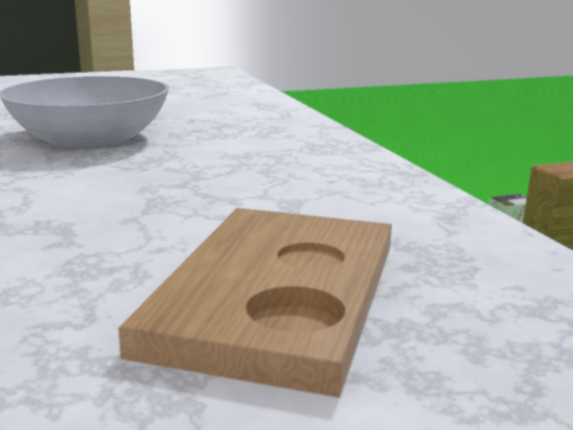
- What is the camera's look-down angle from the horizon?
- 20°
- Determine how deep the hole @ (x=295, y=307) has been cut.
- 0.009 metres
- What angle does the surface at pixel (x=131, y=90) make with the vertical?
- 26°
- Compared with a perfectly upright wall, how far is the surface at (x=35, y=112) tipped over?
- 22°
